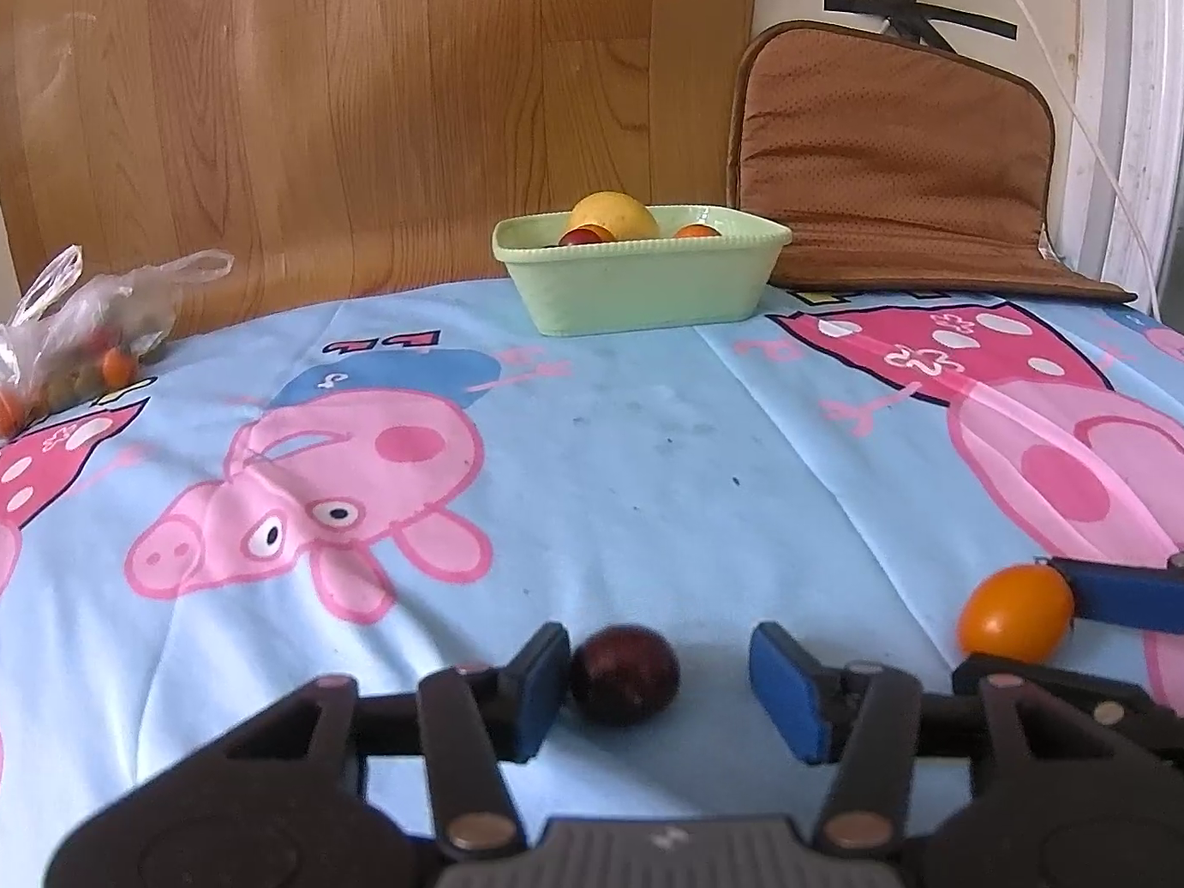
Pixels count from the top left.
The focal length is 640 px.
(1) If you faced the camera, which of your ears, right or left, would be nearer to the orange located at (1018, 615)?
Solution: left
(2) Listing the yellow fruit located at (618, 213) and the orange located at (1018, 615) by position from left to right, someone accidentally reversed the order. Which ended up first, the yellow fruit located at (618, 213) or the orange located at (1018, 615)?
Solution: the orange
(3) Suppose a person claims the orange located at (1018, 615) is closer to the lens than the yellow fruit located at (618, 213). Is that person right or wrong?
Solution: right
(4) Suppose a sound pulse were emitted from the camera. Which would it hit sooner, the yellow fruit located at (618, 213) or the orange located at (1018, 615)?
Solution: the orange
